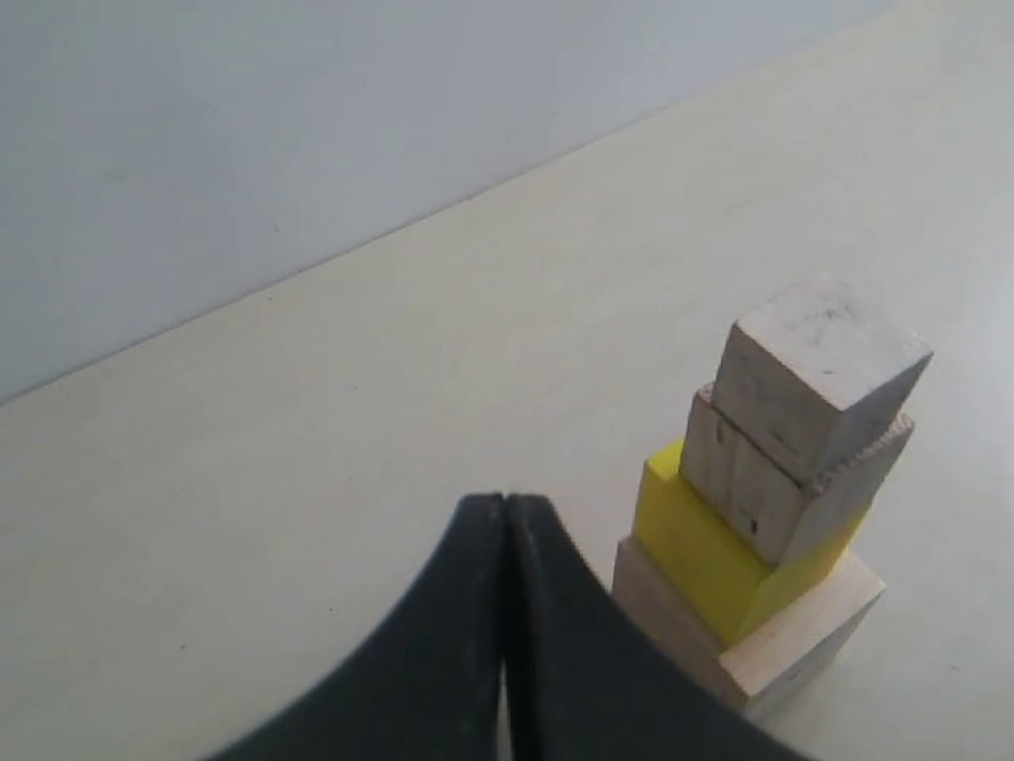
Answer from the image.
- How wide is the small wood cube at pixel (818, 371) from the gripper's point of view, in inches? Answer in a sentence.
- The real width of the small wood cube at pixel (818, 371) is roughly 2.1 in.
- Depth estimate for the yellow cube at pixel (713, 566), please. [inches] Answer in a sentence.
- The yellow cube at pixel (713, 566) is at a depth of 11.5 in.
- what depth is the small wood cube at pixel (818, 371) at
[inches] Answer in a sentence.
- From where the picture was taken, the small wood cube at pixel (818, 371) is about 8.5 in away.
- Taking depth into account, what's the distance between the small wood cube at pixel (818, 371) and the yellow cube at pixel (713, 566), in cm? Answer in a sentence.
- The vector from the small wood cube at pixel (818, 371) to the yellow cube at pixel (713, 566) has a length of 10.8 cm.
